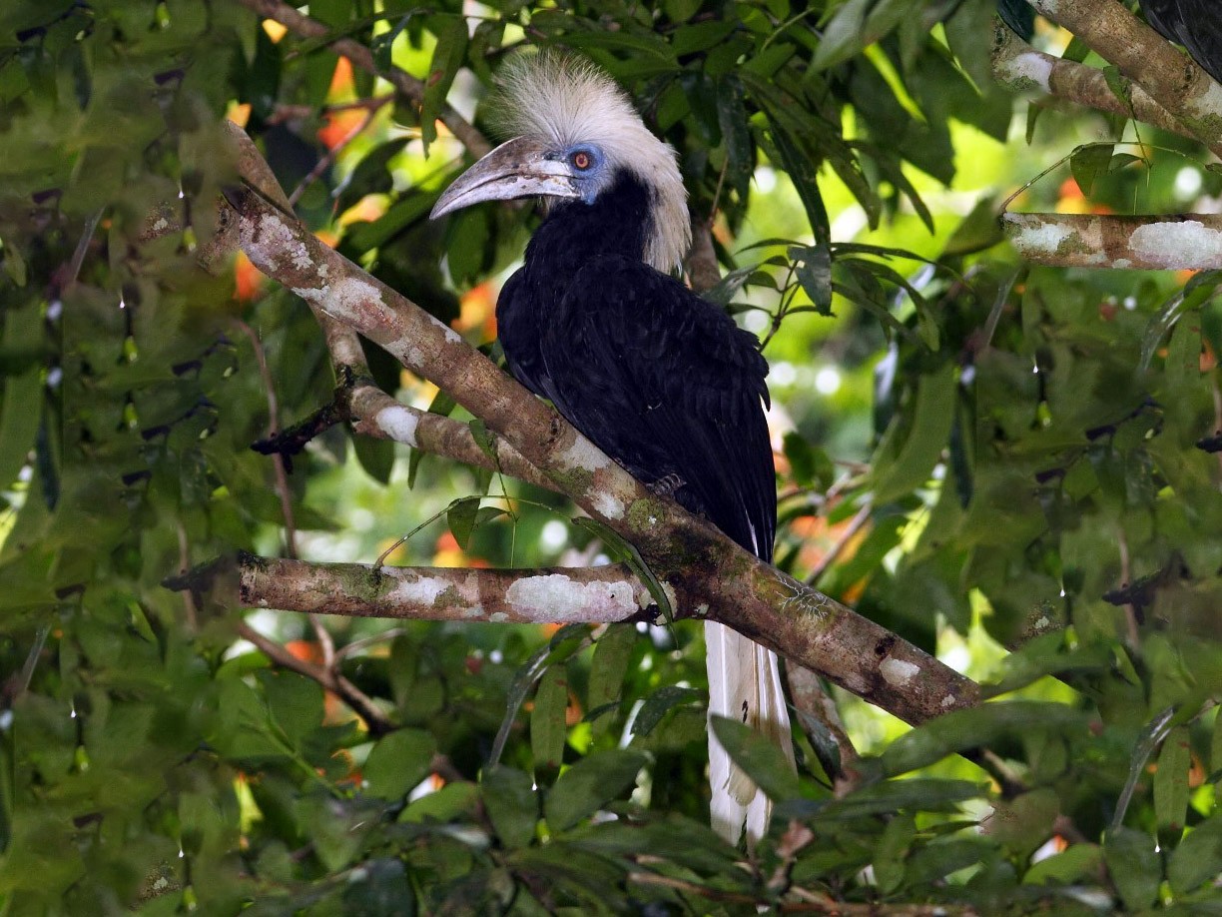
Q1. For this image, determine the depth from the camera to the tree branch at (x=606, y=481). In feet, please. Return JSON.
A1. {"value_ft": 6.1}

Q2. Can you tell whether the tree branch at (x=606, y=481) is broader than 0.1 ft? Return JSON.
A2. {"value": true}

